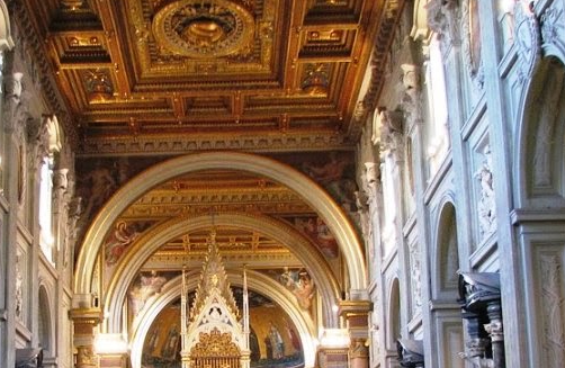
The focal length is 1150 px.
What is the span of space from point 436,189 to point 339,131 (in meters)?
10.9

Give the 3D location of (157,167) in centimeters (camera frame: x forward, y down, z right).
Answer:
(3264, -48, -357)

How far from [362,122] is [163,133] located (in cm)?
571

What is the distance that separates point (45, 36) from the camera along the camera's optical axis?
26035 millimetres

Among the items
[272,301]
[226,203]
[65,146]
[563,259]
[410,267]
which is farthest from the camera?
[272,301]

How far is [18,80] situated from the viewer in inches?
922

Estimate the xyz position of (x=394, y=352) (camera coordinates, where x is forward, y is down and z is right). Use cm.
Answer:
(2837, 415, 275)

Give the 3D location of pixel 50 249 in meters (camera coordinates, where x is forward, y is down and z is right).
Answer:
(28.41, 1.63, -5.81)

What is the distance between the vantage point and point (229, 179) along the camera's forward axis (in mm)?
36930

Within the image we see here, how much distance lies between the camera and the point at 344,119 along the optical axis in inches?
1279

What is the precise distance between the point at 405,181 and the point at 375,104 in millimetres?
3835

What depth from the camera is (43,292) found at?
27.4m

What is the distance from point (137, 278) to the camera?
46.1 m

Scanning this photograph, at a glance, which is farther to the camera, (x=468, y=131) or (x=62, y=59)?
(x=62, y=59)

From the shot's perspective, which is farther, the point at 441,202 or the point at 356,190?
the point at 356,190

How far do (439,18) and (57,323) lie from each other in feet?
43.1

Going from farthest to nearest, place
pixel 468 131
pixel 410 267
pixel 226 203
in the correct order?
pixel 226 203
pixel 410 267
pixel 468 131

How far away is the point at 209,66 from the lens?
2902 cm

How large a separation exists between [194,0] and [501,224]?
11.1 metres

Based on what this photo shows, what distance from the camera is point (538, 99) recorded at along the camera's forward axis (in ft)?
51.7

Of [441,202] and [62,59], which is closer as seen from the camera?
[441,202]

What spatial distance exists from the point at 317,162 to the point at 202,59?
6.05 metres

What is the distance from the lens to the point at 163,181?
3285 centimetres
